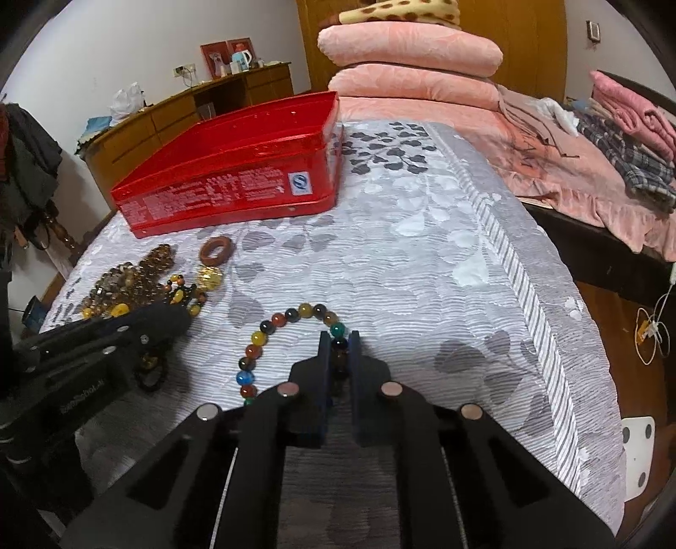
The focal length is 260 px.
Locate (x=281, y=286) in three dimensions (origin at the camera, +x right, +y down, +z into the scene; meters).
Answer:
(-0.036, 0.006, 0.160)

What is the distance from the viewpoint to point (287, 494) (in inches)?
3.15

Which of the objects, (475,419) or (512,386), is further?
(512,386)

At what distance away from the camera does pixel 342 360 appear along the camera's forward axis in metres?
0.121

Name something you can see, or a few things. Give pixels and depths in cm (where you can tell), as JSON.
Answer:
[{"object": "multicoloured bracelet", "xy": [271, 330]}, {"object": "grey leaf-patterned bedspread", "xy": [423, 262], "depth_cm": 15.9}]

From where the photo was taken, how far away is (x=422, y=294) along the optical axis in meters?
0.143

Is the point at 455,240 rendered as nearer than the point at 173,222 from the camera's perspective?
Yes

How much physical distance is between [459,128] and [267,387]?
0.740m

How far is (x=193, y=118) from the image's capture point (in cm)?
135.1

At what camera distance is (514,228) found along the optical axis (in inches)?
6.75

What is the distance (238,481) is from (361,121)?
1.520 ft

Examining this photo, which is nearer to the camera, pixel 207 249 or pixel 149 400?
pixel 149 400

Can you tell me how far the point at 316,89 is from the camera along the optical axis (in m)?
3.197

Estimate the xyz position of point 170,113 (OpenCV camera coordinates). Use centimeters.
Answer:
(-110.1, -106.4, 116.6)

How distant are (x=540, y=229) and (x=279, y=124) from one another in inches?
14.59

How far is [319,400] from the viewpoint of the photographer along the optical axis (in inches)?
2.96

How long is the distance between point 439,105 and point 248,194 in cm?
78.6

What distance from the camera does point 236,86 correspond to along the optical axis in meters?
1.665
